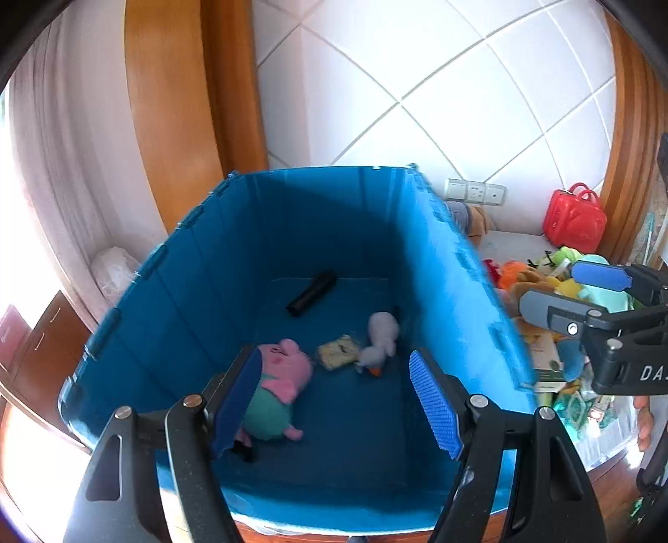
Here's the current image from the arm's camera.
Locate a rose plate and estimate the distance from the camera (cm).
Not visible.
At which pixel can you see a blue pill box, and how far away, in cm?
No blue pill box visible.
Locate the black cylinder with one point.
(311, 292)
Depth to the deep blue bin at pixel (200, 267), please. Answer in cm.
36.9
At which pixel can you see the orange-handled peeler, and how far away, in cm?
Not visible.
